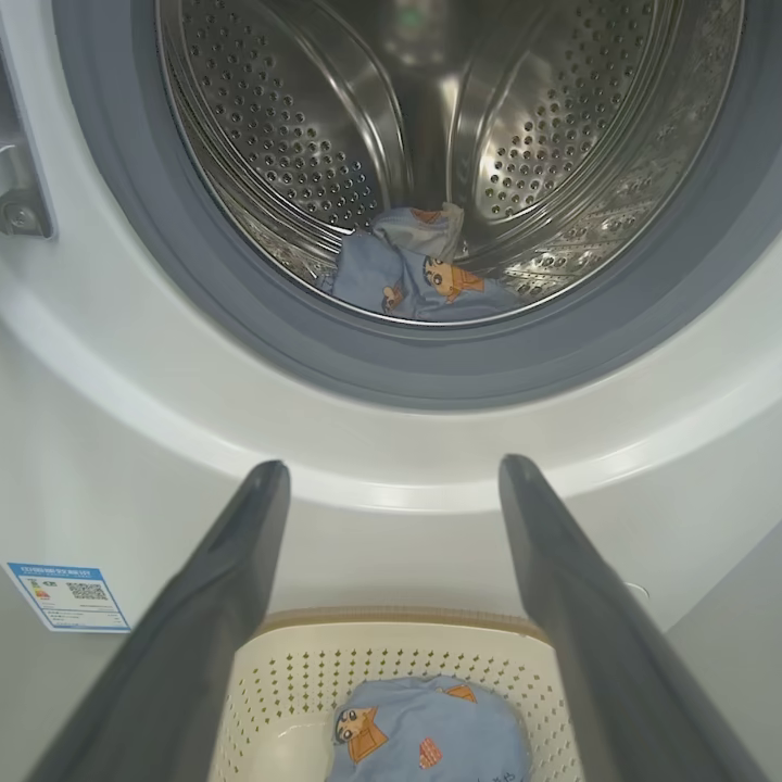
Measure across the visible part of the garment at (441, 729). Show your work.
Physical size: about 14.6 cm
Edges: (333, 729), (520, 729)
Apparent size = 520 - 333 = 187 px
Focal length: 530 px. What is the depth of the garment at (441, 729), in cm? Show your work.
Depth = focal length * physical size / apparent size = 530 * 14.6 / 187 = 41.4 cm
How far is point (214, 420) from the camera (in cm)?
31.5
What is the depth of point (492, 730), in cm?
40.3
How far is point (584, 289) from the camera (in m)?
0.341
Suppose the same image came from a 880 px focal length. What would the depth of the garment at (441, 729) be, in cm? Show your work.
Depth = focal length * physical size / apparent size = 880 * 14.6 / 187 = 68.7 cm
